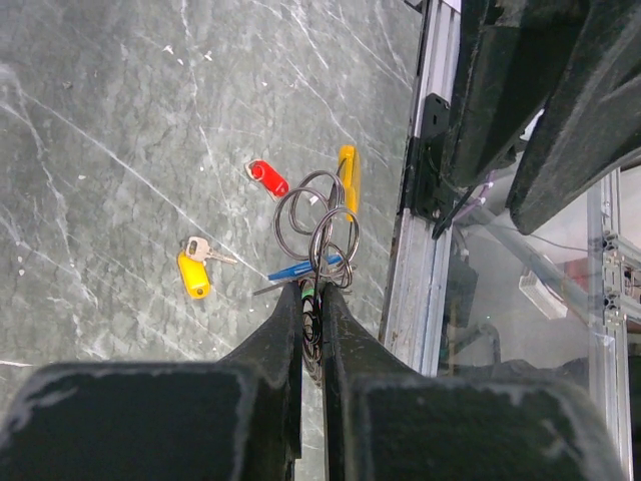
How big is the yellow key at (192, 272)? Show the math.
Actual span ≈ 4.1 cm
Edge pixels: (188, 258), (202, 298)
Span in pixels = √((202 - 188)² + (298 - 258)²) = 42 px
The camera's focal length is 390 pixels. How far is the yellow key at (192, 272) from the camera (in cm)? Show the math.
Depth = focal length · actual span / span in pixels = 390 · 4.1 / 42 = 38.1 cm
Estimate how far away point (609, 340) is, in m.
0.734
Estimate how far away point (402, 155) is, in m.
0.547
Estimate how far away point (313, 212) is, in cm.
46.1
